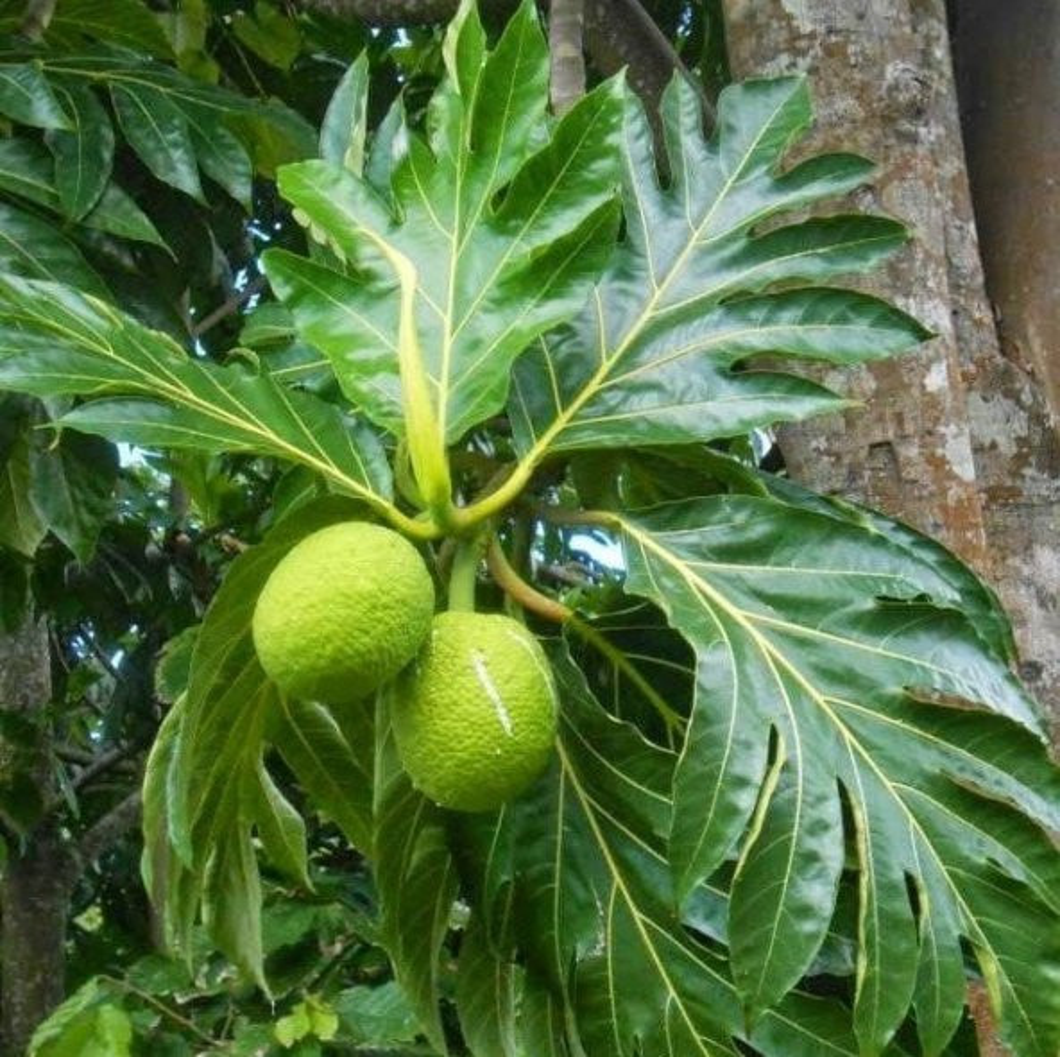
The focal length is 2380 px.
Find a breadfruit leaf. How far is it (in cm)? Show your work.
Location: (715, 285)
Opposite edges: (532, 461), (822, 156)
Size in pixels = sqrt((822 - 532)^2 + (461 - 156)^2) = 421 px
True size ≈ 30.4 cm
Distance = focal length * true size / size in pixels = 2380 * 30.4 / 421 = 171.9 cm
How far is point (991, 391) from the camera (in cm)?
190.2
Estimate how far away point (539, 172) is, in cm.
162.9
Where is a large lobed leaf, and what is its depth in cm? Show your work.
Location: (237, 776)
Opposite edges: (215, 941), (283, 522)
Size in pixels = sqrt((283 - 215)^2 + (941 - 522)^2) = 424 px
True size ≈ 31.7 cm
Distance = focal length * true size / size in pixels = 2380 * 31.7 / 424 = 177.9 cm
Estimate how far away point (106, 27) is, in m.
2.755
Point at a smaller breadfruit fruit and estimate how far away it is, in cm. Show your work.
Location: (475, 712)
Opposite edges: (462, 810), (487, 613)
Size in pixels = sqrt((487 - 462)^2 + (810 - 613)^2) = 199 px
True size ≈ 12.6 cm
Distance = focal length * true size / size in pixels = 2380 * 12.6 / 199 = 150.7 cm
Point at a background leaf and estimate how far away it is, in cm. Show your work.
Location: (83, 151)
Opposite edges: (79, 219), (83, 86)
Size in pixels = sqrt((83 - 79)^2 + (219 - 86)^2) = 133 px
True size ≈ 13.5 cm
Distance = focal length * true size / size in pixels = 2380 * 13.5 / 133 = 241.6 cm
